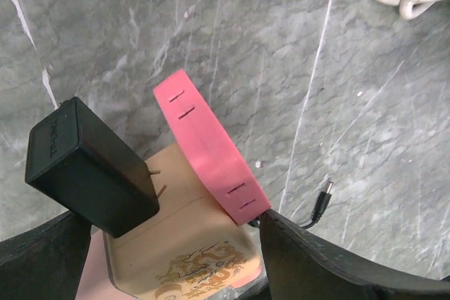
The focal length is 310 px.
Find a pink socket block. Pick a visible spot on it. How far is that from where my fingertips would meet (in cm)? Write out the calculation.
Where the fingertips would meet: at (175, 212), depth ≈ 14.9 cm
Pink socket block: at (207, 144), depth ≈ 10.6 cm
Ahead = object depth − fingertip depth = 10.6 − 14.9 = -4.3 cm
Right of the fingertips ≈ 1.3 cm
Down from the fingertips ≈ -2.8 cm
Straight-line distance = √(ahead² + right² + down²) = √((-4.3)² + 1.3² + (-2.8)²) = 5.3 cm
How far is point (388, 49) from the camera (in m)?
0.23
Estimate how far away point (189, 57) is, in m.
0.18
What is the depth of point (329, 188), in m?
0.26
